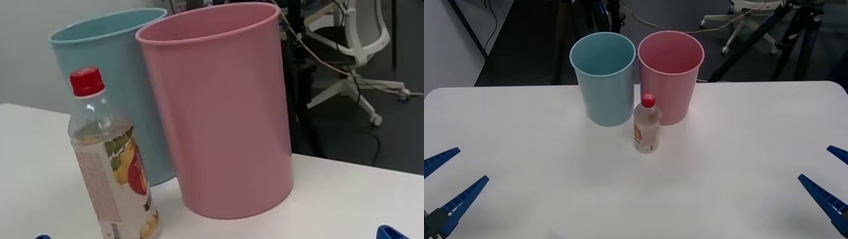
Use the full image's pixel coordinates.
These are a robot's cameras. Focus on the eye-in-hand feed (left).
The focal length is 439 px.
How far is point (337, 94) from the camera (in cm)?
280.4
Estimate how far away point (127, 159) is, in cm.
45.9
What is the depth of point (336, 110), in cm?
261.6
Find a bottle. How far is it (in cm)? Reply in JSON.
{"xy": [112, 164], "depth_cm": 45.0}
